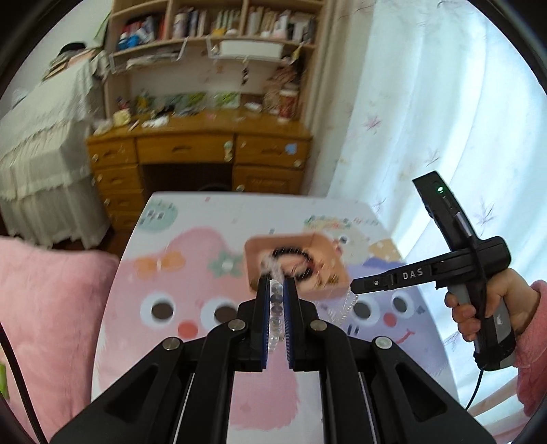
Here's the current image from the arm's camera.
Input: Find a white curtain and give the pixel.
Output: x=427, y=102
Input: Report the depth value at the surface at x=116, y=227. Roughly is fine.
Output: around 1.12 m
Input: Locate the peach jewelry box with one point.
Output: x=321, y=245
